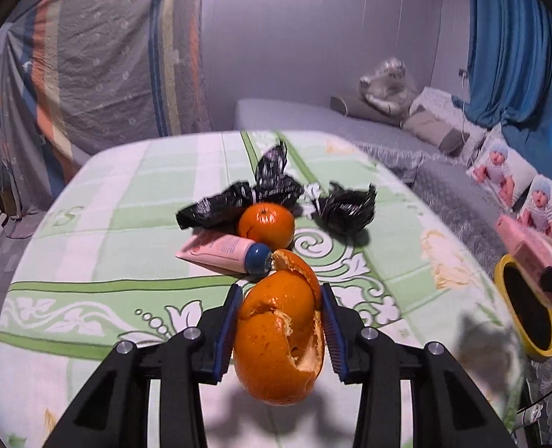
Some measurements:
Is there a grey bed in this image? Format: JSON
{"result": true}
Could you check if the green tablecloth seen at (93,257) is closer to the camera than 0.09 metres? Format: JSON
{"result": false}
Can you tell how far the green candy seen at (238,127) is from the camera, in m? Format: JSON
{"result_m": null}
